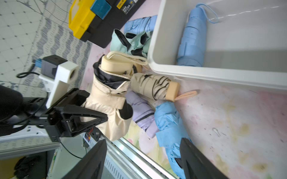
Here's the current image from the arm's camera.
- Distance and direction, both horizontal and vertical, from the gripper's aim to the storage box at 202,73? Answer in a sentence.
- Depth aside, aligning with the storage box at 202,73 needs a move of 77 millimetres to the right and 45 millimetres up.
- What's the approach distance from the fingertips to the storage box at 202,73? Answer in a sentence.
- The fingertips would come level with the storage box at 202,73 after a forward move of 63 millimetres.
